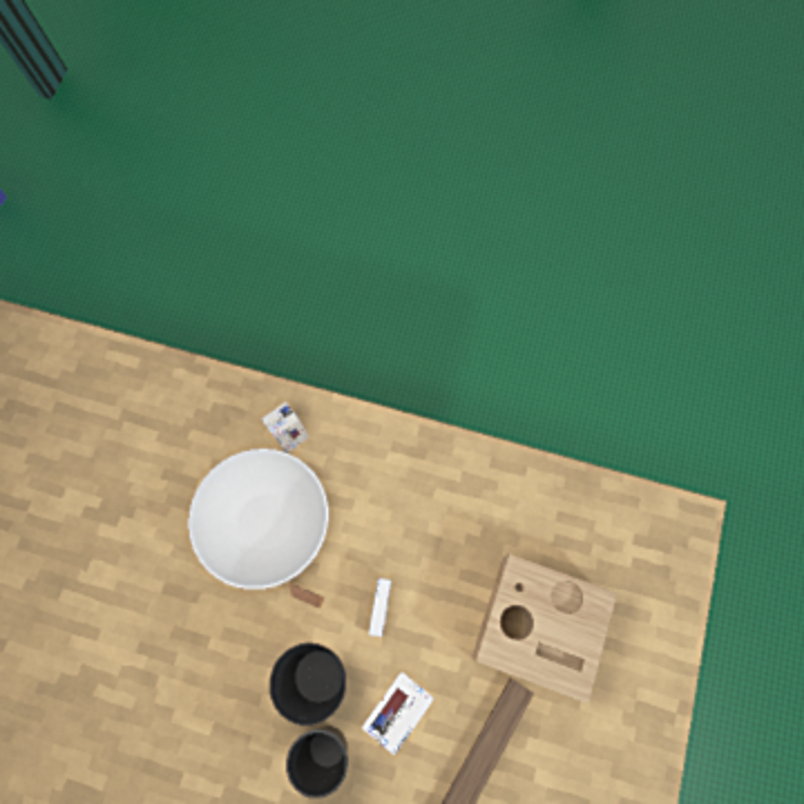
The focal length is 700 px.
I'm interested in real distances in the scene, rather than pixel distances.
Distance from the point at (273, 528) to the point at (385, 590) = 18.8 cm
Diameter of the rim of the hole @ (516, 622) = 4.3 cm
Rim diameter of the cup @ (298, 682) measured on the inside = 9.0 cm
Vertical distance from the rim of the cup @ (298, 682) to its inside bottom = 10.9 cm
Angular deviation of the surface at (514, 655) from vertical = 90°
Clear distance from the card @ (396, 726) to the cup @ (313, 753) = 2.6 cm
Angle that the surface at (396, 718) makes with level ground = 0°
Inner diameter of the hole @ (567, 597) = 4.1 cm
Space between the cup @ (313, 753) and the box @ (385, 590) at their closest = 12.0 cm
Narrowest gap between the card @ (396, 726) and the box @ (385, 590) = 5.4 cm
